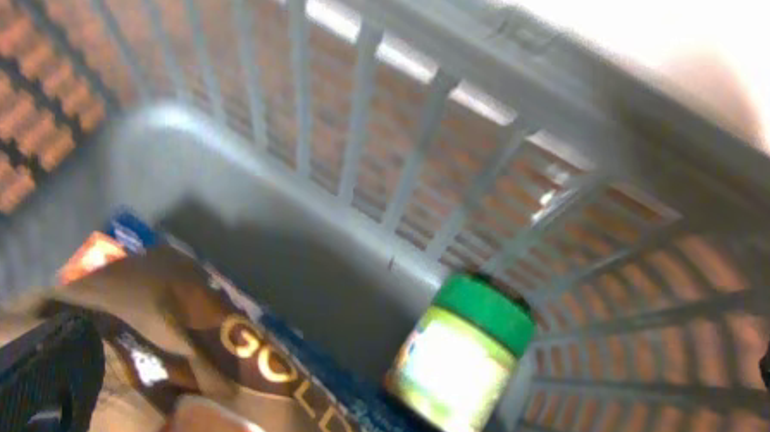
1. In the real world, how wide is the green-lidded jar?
Just about 2.5 inches.
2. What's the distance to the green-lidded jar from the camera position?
About 13.2 inches.
